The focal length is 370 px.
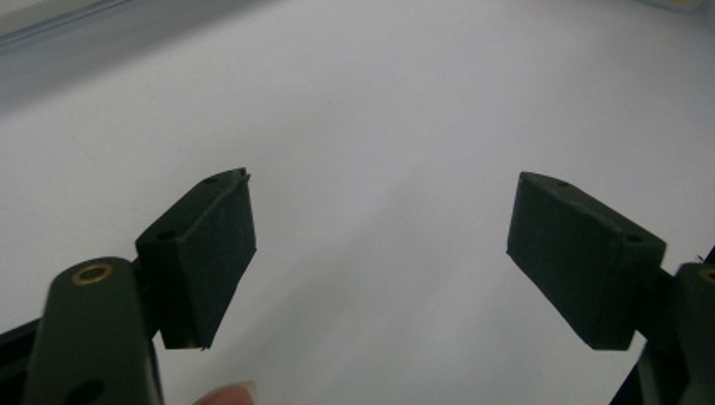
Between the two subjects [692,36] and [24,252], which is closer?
[24,252]

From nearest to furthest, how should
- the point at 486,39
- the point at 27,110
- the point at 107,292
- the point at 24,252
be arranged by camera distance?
the point at 107,292, the point at 24,252, the point at 27,110, the point at 486,39

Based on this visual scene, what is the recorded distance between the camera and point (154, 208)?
0.157 m

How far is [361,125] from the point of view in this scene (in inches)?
7.53

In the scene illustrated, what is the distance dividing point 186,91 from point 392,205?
12.1cm

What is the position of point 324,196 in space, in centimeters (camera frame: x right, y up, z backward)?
(-1.5, 0.3, -16.9)

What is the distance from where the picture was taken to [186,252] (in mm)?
71

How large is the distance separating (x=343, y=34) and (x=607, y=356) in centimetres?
21.2

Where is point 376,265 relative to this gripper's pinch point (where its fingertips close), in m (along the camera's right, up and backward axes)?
(-0.001, -0.019, -0.043)

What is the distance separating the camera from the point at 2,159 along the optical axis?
160mm

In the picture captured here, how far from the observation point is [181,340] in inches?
3.02

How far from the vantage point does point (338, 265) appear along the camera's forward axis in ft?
0.507

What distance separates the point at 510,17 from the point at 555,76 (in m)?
0.057

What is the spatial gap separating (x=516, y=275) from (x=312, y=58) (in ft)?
0.517

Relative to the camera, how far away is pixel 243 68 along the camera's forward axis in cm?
20.0

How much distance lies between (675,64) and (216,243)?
1.030 feet

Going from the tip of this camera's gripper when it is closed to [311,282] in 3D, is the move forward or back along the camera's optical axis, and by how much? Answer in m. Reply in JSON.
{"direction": "forward", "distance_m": 0.036}

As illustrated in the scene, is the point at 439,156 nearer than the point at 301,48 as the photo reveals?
Yes

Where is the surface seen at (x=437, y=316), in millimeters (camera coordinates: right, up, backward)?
(33, -46, -149)

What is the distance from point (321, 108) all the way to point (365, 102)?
0.080 ft

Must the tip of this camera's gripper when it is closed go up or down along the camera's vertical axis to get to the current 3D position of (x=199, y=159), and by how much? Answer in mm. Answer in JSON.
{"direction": "up", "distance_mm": 28}

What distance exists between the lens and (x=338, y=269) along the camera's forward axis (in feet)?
0.505

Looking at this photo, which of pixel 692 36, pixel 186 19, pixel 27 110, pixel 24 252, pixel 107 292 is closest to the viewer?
pixel 107 292

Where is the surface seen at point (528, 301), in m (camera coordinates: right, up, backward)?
(0.073, -0.042, -0.156)

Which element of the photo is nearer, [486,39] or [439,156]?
[439,156]

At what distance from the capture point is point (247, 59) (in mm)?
203

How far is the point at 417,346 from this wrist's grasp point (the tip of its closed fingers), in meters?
0.058
